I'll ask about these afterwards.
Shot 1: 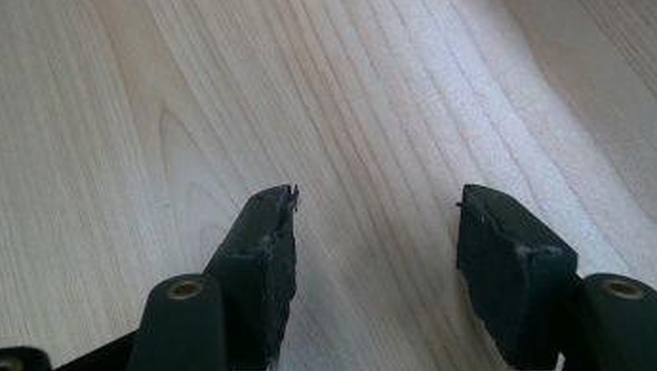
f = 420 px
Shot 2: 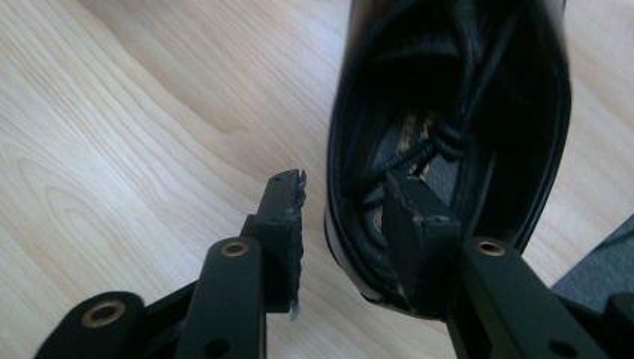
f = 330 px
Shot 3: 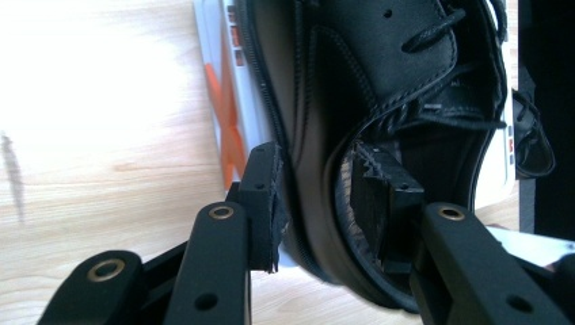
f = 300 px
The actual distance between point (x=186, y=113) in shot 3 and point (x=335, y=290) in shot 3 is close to 31.8 cm.
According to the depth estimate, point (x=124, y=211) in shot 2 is 21.9 cm from the camera.
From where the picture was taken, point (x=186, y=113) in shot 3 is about 33.4 cm away.
